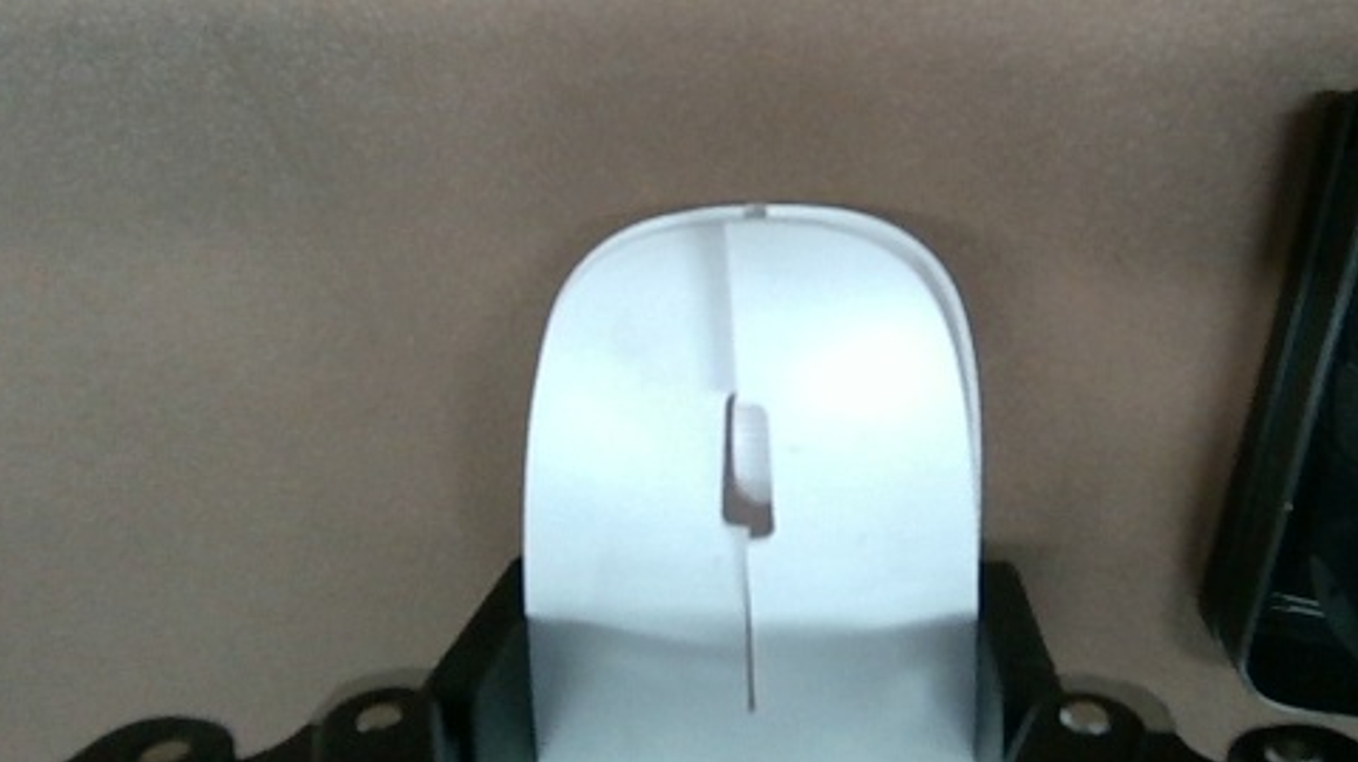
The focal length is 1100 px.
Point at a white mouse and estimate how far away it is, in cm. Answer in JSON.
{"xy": [755, 437], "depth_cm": 13.3}
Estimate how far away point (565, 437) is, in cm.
13.4
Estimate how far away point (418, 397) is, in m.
0.150
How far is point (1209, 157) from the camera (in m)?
0.146
